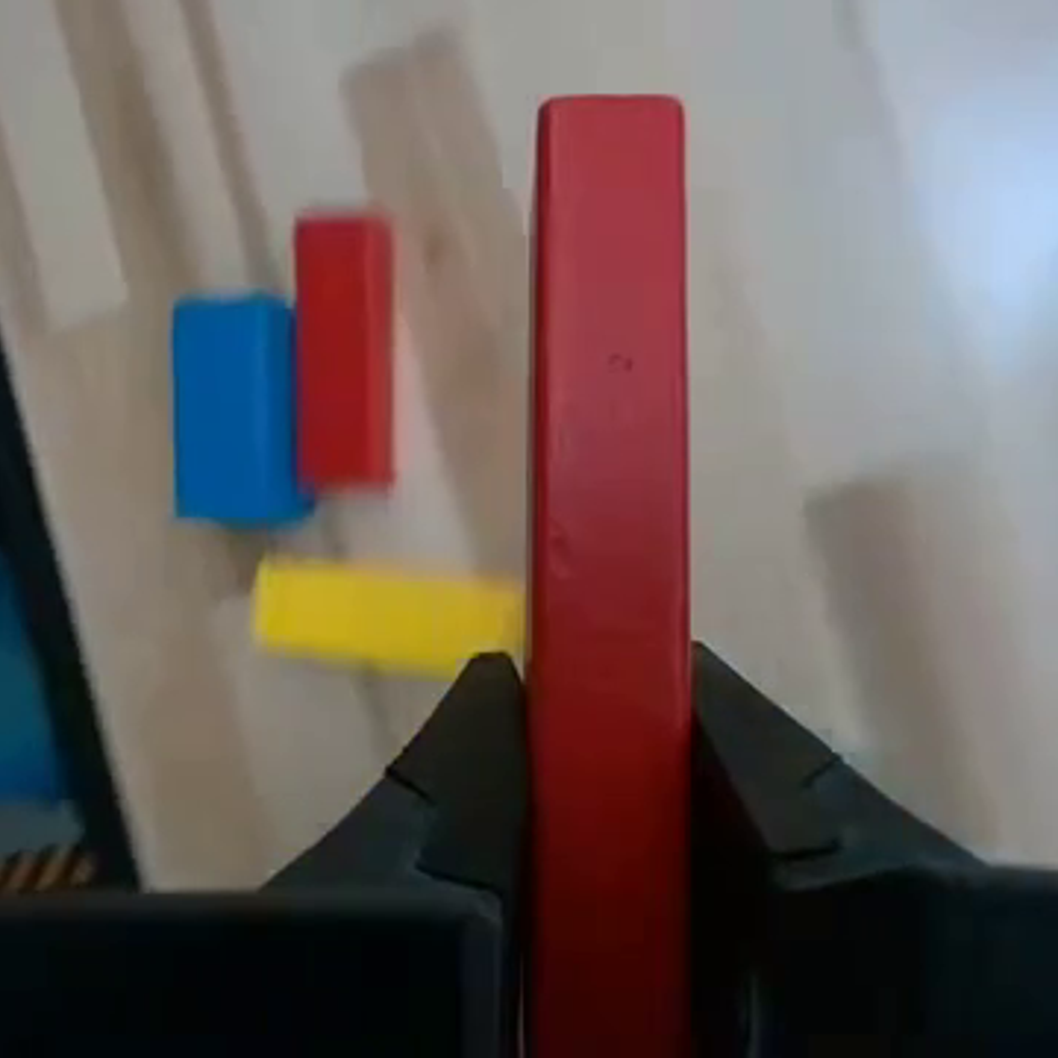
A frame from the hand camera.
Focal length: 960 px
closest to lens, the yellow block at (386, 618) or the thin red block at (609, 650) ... thin red block
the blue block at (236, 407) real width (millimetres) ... 34
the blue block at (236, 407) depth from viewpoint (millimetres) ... 259
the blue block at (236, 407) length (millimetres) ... 61
